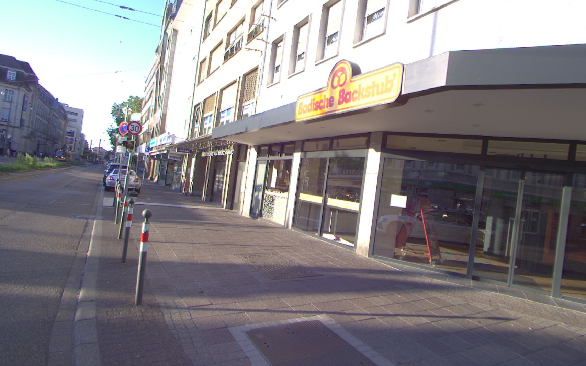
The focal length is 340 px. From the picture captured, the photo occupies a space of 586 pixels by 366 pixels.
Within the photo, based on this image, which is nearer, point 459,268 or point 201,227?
point 459,268

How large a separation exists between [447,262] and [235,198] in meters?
10.7

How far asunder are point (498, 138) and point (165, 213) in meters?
10.1

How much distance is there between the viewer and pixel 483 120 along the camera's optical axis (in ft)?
18.0

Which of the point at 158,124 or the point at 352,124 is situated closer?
the point at 352,124

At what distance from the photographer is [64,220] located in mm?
8223

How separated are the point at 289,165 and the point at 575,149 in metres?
8.65

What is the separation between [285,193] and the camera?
11.4 metres

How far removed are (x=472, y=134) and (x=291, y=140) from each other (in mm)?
5778

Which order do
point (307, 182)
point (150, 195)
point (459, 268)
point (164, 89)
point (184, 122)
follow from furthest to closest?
point (164, 89)
point (184, 122)
point (150, 195)
point (307, 182)
point (459, 268)

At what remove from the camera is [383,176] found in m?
7.23

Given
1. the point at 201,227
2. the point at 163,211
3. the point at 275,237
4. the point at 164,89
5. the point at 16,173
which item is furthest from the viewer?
the point at 164,89

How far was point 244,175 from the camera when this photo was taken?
1567 cm

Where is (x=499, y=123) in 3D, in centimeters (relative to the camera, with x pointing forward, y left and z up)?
(552, -342, 95)

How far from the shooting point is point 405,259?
7.35 m

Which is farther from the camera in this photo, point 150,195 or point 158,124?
point 158,124

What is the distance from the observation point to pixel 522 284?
5.89 metres

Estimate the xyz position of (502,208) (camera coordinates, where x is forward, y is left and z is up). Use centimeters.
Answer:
(966, -608, -72)

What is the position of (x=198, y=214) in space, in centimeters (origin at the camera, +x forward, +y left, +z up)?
(1235, 341, -109)

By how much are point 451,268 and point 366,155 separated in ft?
9.47

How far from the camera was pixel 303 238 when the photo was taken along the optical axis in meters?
8.52

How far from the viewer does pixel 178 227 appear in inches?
344

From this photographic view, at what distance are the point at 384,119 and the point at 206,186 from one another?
15.2 meters
